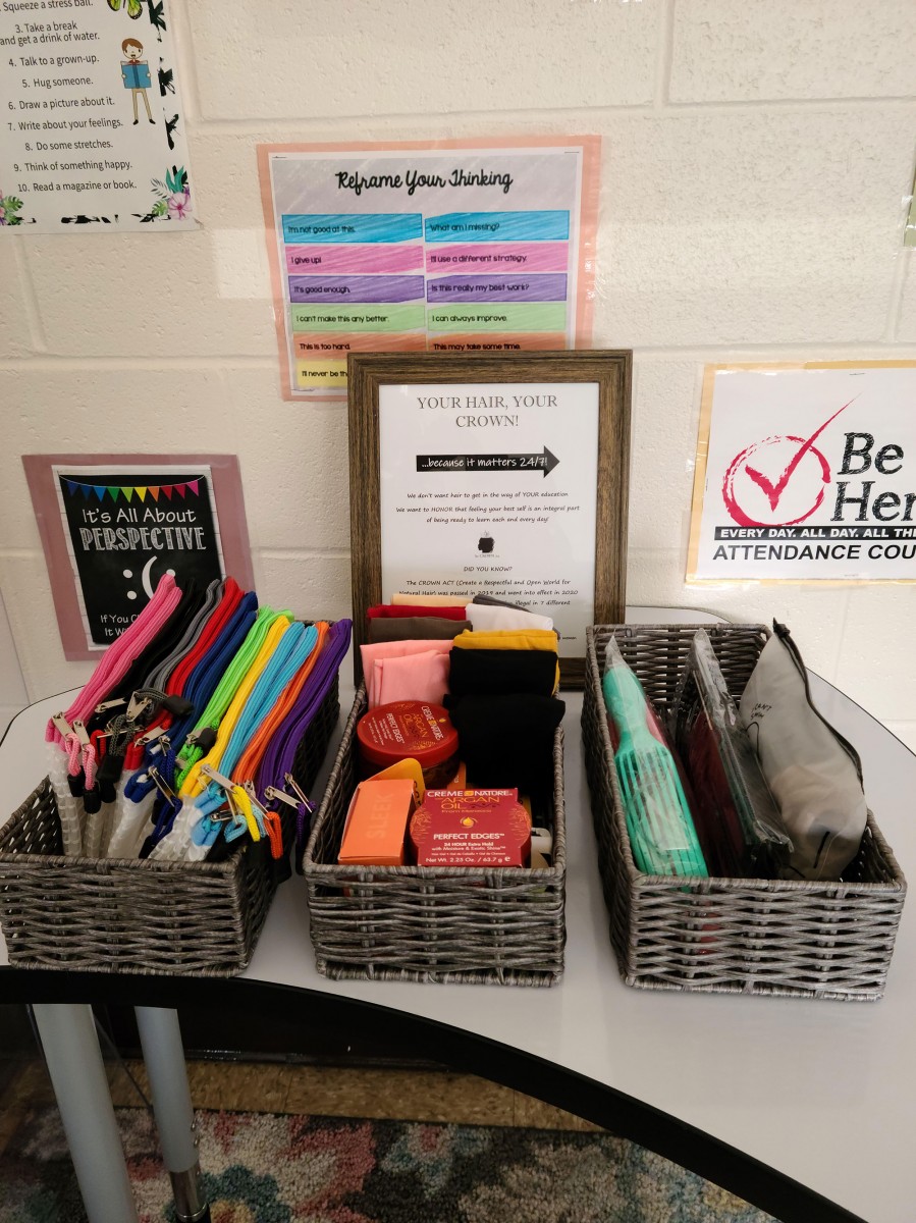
From the gray wicker basket at pixel (729,910) to the gray drawstring bag at pixel (802,763) it is 14.0 centimetres.
When the spot at (346,305) and the gray drawstring bag at pixel (802,763) are compared by camera distance, the farther is the spot at (346,305).
The distance between the camera and the gray wicker basket at pixel (729,910) comes out to 72.7 centimetres.
The camera is separated from the spot at (419,175) by 102.0 centimetres.
The vector from the spot at (419,175) to the spot at (373,327) has a length of 14.6 centimetres.
Along the camera's viewing axis, the spot at (56,272) is 107.4 centimetres out.
Along the camera's viewing axis, the spot at (373,327) is 107.7 centimetres out.
The real-world distance between the spot at (56,272) and the spot at (346,305) is approximately 28.5 centimetres.
